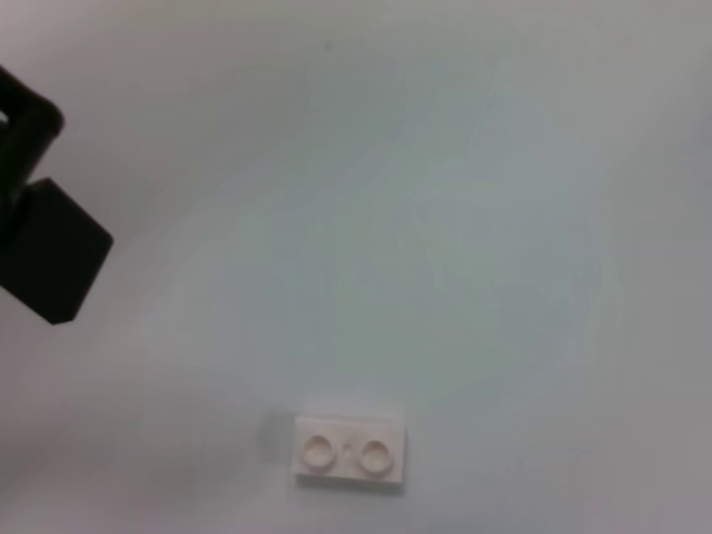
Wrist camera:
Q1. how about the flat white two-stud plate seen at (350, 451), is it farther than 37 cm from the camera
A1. No

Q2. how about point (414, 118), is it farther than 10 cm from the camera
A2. Yes

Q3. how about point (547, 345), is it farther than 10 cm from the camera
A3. Yes

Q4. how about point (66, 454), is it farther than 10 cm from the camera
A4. Yes

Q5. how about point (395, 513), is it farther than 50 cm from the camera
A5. No

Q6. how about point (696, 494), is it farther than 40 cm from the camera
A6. No

